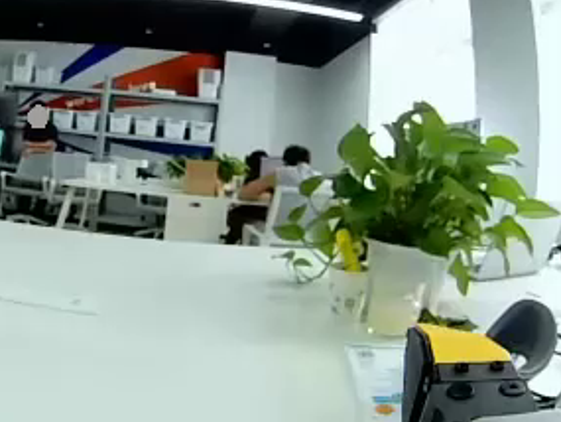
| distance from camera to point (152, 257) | 93 cm. |
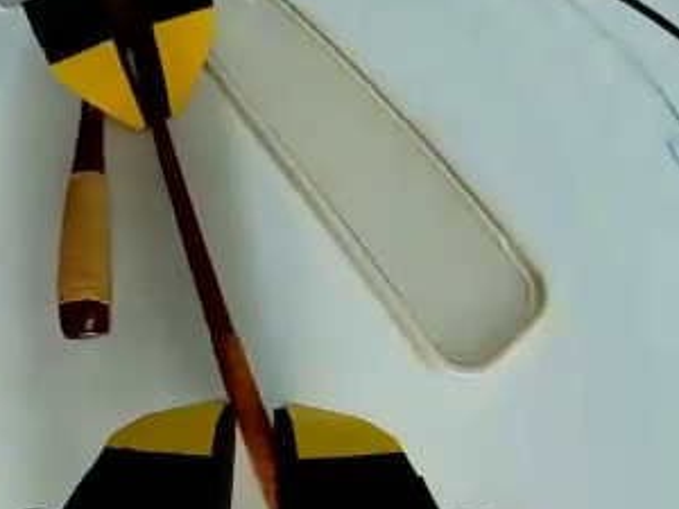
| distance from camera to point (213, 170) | 16 cm. |
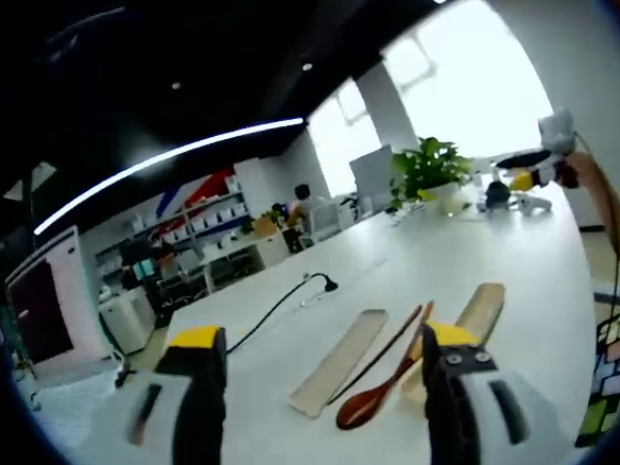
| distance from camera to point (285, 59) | 208 cm. |
